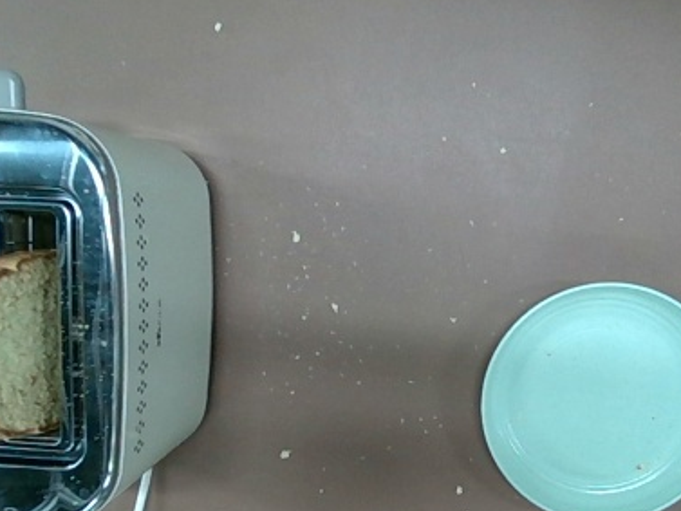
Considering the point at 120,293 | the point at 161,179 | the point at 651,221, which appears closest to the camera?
the point at 120,293

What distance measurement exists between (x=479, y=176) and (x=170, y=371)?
27.9 cm

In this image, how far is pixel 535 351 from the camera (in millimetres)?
555

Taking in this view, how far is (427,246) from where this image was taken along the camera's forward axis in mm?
571

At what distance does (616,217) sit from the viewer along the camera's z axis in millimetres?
545

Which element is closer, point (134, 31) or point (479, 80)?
point (479, 80)

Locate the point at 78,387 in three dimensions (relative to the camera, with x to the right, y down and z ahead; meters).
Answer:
(-0.154, 0.079, 0.428)

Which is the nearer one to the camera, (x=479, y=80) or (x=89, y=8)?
(x=479, y=80)

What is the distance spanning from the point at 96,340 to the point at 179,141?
22.6 centimetres

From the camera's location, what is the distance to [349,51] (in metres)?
0.572

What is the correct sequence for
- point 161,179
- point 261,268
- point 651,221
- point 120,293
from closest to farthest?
point 120,293 < point 161,179 < point 651,221 < point 261,268

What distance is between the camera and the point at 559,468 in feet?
1.825

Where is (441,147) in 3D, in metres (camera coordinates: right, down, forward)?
(0.082, -0.086, 0.565)

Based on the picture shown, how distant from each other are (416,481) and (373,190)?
0.248 m

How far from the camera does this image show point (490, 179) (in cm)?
56.0

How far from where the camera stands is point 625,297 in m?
0.537

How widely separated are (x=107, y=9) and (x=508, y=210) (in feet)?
1.186

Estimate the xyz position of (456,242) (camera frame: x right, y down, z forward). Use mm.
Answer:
(94, -10, 567)

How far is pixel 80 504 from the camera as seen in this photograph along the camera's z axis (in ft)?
1.416

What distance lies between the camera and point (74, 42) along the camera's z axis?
0.607 m

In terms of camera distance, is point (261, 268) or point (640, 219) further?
point (261, 268)

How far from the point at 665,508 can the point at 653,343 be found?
0.144 metres

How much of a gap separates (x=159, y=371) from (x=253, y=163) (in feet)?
0.630
